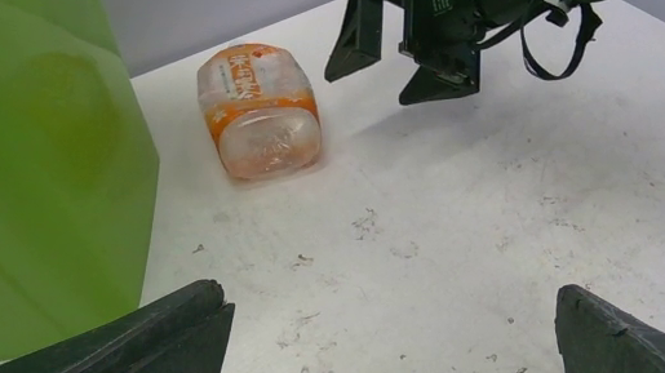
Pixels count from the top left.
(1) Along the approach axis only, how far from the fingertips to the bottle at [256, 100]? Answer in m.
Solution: 0.347 metres
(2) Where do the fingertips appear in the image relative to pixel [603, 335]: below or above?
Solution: above
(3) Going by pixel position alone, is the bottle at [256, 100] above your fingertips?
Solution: yes
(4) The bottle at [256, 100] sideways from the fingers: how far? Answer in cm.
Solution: 14.2 centimetres left
